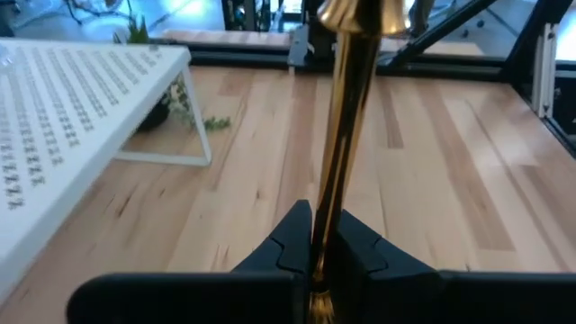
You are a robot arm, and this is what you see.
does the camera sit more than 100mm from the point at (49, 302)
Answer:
yes
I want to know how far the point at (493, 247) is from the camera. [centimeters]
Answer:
about 30.6cm
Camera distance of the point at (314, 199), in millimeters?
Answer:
about 355mm
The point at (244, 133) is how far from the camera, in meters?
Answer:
about 0.448m
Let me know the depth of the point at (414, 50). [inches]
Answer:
about 21.2in
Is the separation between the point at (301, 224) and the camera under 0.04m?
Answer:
no
